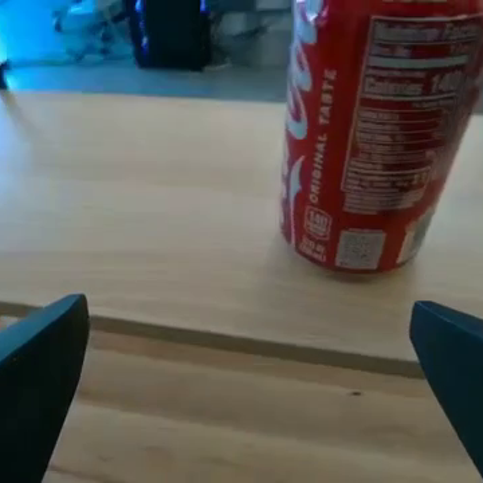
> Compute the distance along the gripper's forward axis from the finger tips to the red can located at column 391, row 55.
1.4 inches
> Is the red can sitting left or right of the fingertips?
Right
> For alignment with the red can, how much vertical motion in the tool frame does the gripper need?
Up: 2.4 inches
